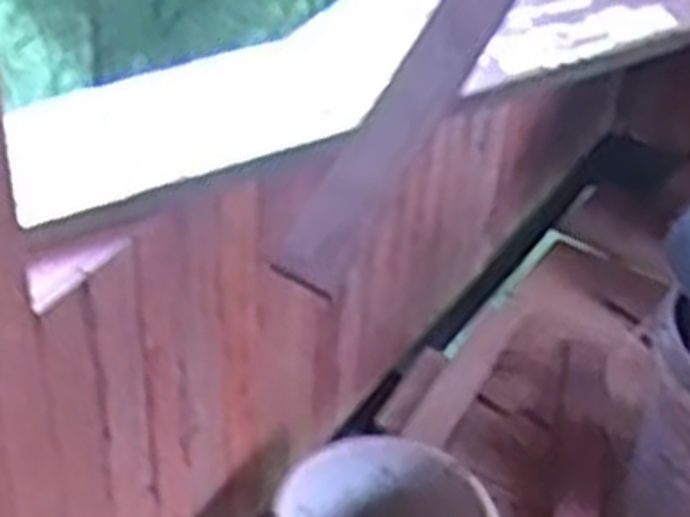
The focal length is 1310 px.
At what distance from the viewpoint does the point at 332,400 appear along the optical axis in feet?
6.137

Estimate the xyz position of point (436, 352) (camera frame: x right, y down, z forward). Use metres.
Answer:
(0.146, 0.149, 2.075)

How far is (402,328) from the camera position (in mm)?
2009

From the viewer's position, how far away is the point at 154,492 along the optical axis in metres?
1.487

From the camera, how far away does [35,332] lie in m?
1.172

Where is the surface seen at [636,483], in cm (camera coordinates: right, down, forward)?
(39.7, 30.6, 174.9)

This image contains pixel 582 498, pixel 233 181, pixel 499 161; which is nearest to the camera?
pixel 233 181

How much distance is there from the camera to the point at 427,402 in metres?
2.082

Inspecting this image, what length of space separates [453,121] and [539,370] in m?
0.433

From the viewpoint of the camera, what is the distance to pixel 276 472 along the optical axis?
1724mm

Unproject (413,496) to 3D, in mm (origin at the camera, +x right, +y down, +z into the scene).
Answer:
(86, 301, 1643)

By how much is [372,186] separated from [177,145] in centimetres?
56.4

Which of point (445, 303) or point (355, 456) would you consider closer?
point (355, 456)

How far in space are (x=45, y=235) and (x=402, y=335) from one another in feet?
3.047

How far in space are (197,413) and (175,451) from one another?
4.9cm

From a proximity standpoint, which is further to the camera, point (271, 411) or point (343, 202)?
point (271, 411)

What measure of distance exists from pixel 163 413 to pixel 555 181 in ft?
3.785

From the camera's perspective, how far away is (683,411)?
5.256 feet

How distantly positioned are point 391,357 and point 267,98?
0.652m

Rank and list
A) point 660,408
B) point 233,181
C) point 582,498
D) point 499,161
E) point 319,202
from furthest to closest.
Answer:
point 499,161, point 582,498, point 660,408, point 233,181, point 319,202

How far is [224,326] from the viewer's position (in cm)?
149.0

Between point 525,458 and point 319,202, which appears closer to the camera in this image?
point 319,202

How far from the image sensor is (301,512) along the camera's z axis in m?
1.615
